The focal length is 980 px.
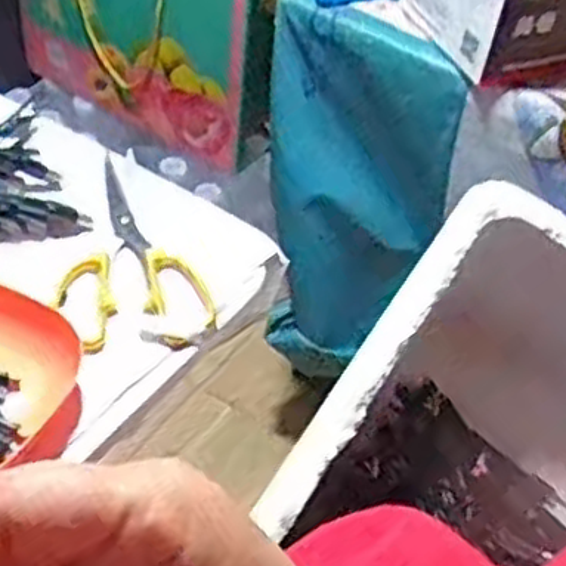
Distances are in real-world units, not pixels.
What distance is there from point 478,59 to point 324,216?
0.23 m

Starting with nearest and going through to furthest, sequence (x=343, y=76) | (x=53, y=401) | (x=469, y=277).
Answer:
(x=53, y=401)
(x=469, y=277)
(x=343, y=76)

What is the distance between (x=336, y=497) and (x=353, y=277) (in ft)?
0.93

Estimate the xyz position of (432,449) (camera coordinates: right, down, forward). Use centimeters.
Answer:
(11.5, 13.0, 75.6)

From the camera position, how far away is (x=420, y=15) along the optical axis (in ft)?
2.60

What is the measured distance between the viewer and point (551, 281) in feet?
2.30

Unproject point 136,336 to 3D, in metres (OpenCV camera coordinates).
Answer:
(-0.088, 0.032, 0.584)

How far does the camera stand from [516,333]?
77.7 centimetres

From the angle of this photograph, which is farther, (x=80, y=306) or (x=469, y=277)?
(x=469, y=277)

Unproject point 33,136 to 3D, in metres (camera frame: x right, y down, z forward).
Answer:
(-0.177, -0.103, 0.695)

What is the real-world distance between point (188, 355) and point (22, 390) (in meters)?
0.10

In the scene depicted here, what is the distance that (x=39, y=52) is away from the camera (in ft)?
3.82

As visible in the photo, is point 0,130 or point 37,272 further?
point 0,130

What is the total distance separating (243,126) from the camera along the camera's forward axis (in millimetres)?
1066

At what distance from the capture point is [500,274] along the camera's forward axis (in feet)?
2.39

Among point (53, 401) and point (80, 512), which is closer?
point (80, 512)

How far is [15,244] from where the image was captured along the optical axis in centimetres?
62.8

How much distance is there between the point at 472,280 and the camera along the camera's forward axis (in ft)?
2.49

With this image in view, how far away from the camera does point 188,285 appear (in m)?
0.61

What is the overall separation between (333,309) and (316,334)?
0.04 meters

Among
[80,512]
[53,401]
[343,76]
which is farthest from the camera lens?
[343,76]

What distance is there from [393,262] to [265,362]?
11.81 inches

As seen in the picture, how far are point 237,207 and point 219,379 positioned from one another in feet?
0.69
